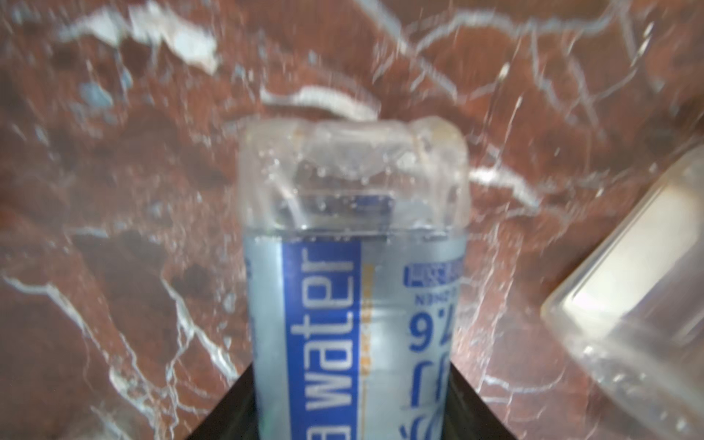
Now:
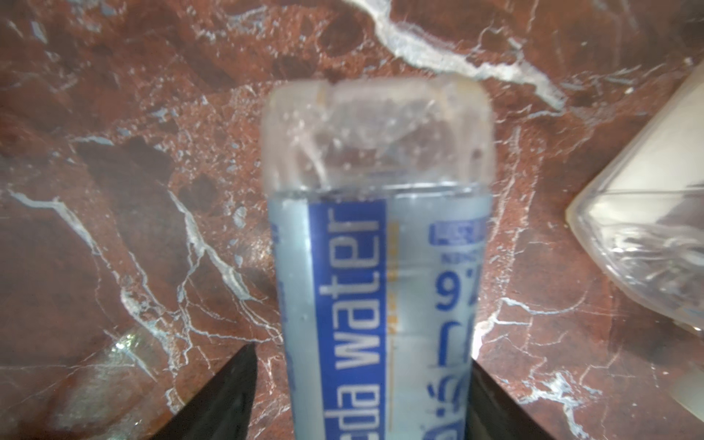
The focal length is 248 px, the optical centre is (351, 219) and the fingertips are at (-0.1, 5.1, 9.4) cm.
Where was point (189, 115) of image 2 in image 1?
[183, 210]
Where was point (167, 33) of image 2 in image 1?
[165, 139]
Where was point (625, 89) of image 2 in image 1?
[596, 192]
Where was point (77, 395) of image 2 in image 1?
out of view
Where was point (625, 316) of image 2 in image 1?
[600, 394]
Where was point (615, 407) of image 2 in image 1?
out of view
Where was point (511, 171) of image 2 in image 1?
[491, 262]
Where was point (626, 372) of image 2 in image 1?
out of view
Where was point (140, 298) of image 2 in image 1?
[128, 376]
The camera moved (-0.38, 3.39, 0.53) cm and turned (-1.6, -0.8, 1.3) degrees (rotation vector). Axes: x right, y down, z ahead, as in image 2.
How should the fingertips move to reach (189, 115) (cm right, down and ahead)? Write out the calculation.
Match in image 1: (183, 210)
Lens distortion: small
Without the rotation = (183, 210) rotated by (1.6, 0.8, -1.3) degrees = (188, 207)
Disparity in y = 207 - 115 = 92 px
Pixels from centre = 207 - 219 = -12 px
Depth = (focal length * move down - pixels from centre * move ahead) / disparity = (248 * 3.39 - (-12) * 0.53) / 92 = (840.72 - (-6.36)) / 92 = 847.08 / 92 = 9.2 cm
Right of the camera: about -6.0 cm
Down from the camera: about -3.6 cm
From the fingertips = (right, down, depth) - fingertips = (-6.0, -3.6, 9.2) - (-0.1, 5.1, 9.4) = (-5.9, -8.7, -0.2) cm
Would closing now pinch that exact spot? no
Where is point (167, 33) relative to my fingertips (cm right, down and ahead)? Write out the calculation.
Match in image 1: (165, 139)
Lens distortion: small
Without the rotation = (165, 139) rotated by (1.6, 0.8, -1.3) degrees = (167, 136)
Disparity in y = 136 - 33 = 103 px
Pixels from centre = 136 - 219 = -83 px
Depth = (focal length * move down - pixels from centre * move ahead) / disparity = (248 * 3.39 - (-83) * 0.53) / 103 = (840.72 - (-43.99)) / 103 = 884.71 / 103 = 8.6 cm
Right of the camera: about -6.4 cm
Down from the camera: about -6.0 cm
From the fingertips = (right, down, depth) - fingertips = (-6.4, -6.0, 8.6) - (-0.1, 5.1, 9.4) = (-6.3, -11.1, -0.8) cm
Would closing now pinch that exact spot? no
